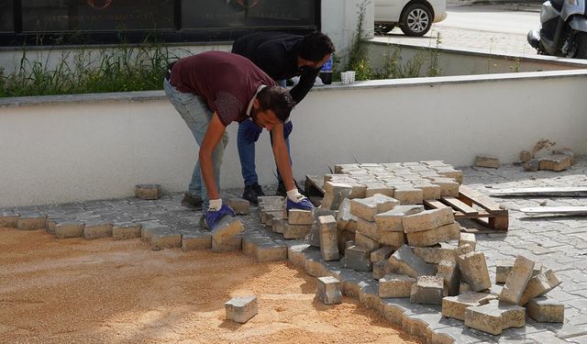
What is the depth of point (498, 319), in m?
5.426
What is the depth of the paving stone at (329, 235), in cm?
670.3
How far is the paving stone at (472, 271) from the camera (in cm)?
581.2
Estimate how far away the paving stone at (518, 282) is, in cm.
555.1
